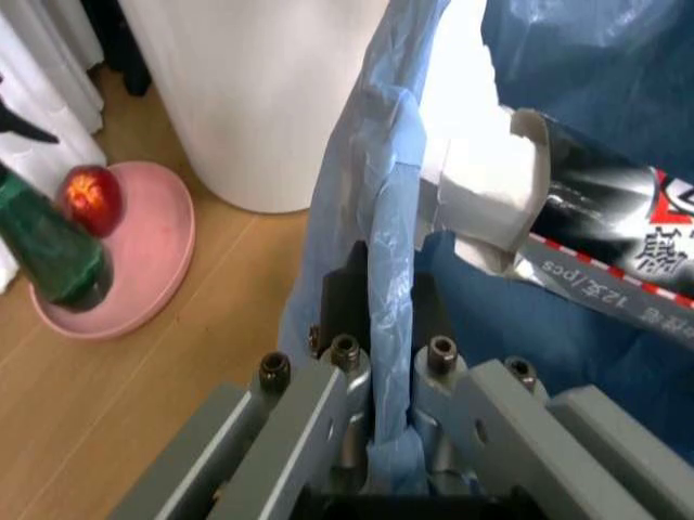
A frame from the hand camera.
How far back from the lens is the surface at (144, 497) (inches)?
2.4 in
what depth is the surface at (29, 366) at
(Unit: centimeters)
45.5 cm
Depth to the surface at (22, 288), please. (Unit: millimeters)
502 mm
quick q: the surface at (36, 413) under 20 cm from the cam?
no
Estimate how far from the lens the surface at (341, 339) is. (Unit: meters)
0.095 m
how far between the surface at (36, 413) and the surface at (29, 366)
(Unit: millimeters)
54 mm
